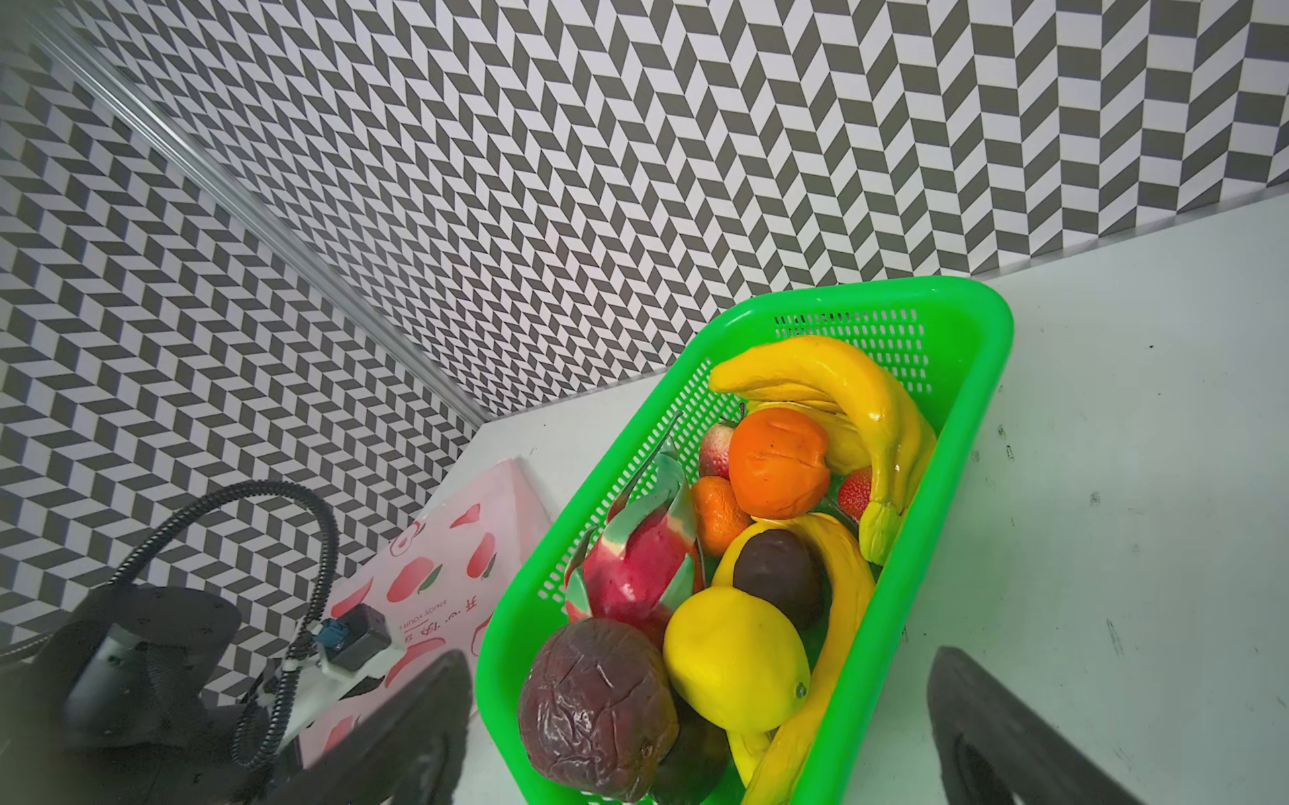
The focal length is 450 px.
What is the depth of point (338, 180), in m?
0.610
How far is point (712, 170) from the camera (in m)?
0.447
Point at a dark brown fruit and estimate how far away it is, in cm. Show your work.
Position in the image: (597, 706)
Endpoints: (527, 678), (675, 737)
Size in the image = sqrt((675 - 527)**2 + (737 - 678)**2) = 159 px
Real size ~ 7.8 cm
Depth = focal length * real size / size in the image = 450 * 7.8 / 159 = 22.1 cm
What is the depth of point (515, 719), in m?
0.275
